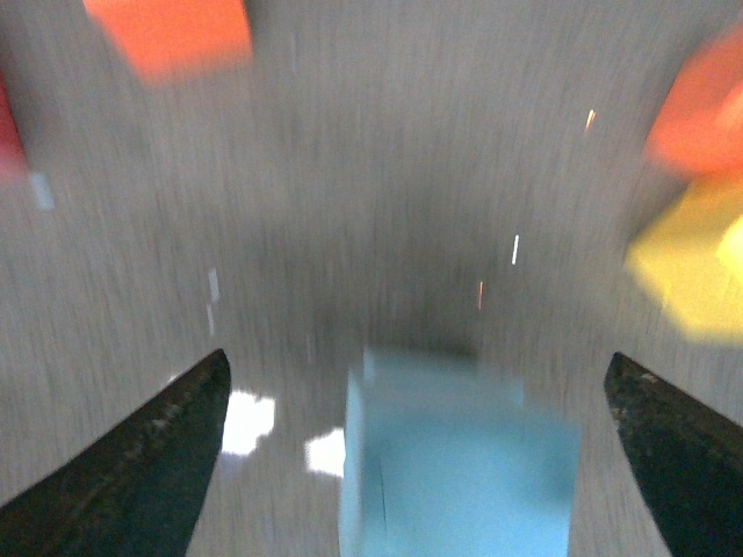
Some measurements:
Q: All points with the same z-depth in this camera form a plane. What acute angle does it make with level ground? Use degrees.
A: 10
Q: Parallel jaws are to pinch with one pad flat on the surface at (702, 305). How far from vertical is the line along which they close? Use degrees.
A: 81
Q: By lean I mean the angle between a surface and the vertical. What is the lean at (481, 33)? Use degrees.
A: 90
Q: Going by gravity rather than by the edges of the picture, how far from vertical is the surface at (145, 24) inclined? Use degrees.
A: 2
